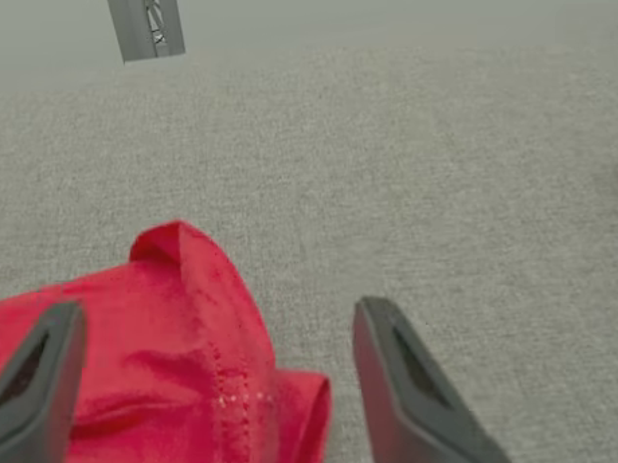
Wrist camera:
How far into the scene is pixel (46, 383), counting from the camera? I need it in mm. 83 millimetres.
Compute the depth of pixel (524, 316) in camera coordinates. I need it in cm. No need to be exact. Somewhere near 20 centimetres.
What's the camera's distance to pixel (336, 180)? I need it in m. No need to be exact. About 0.26 metres.
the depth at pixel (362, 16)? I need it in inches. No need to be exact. Depth: 27 inches.
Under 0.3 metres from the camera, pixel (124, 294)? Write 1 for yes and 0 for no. 1
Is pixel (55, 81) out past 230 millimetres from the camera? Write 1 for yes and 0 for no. 1
